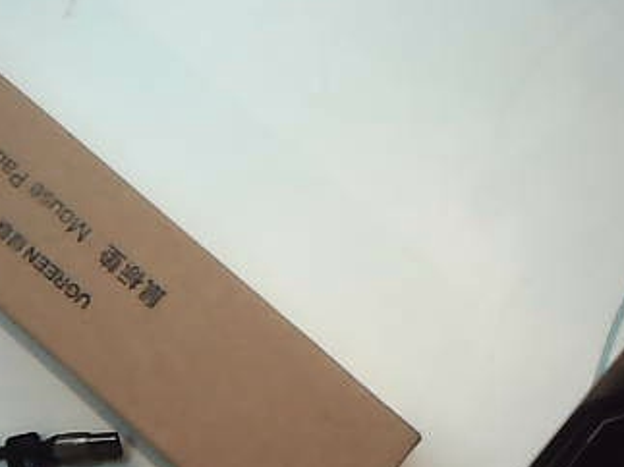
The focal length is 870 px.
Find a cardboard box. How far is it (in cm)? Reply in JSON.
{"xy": [186, 352], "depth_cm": 31.9}
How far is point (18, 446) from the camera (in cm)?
36.9
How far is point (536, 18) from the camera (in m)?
0.413
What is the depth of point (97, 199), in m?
0.330
